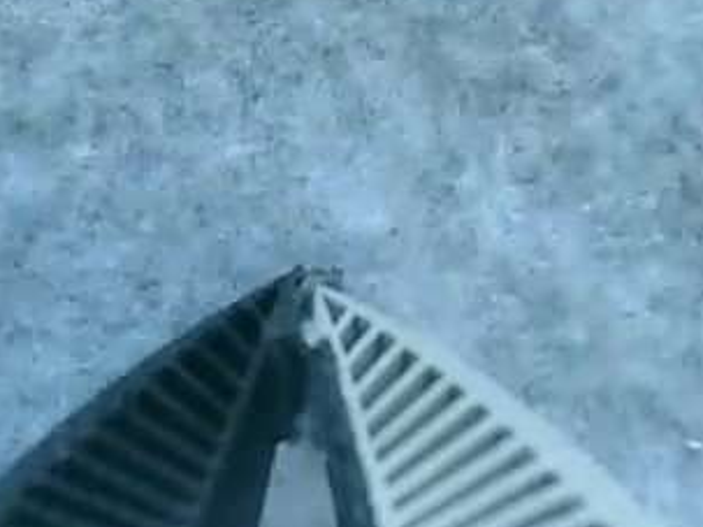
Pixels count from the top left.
distance camera to point (x=643, y=272) - 5.4 in
point (x=233, y=42) depth (from camera) - 5.5 in
viewer distance to point (x=639, y=49) - 5.4 in
point (x=451, y=24) camera range - 5.5 in
point (x=256, y=26) camera distance - 5.5 in
